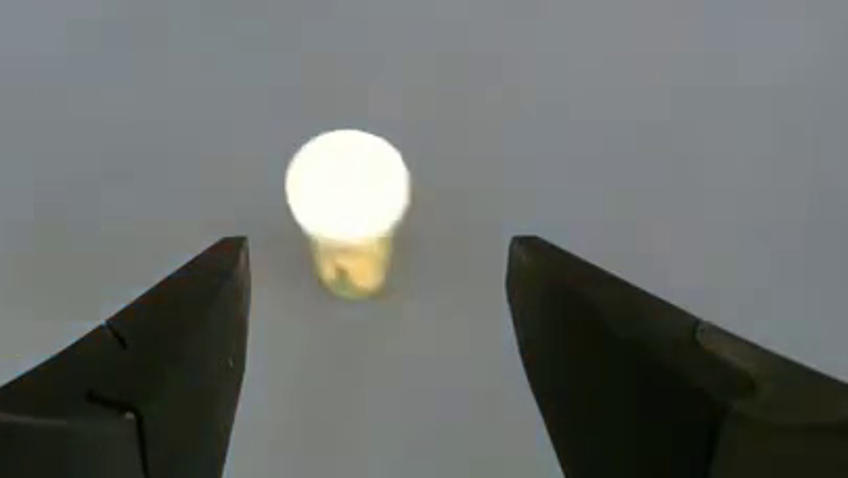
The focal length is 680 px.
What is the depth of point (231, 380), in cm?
9.1
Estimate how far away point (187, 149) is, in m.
0.23
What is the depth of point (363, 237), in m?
0.15
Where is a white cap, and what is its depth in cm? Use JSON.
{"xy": [346, 181], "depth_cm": 15.2}
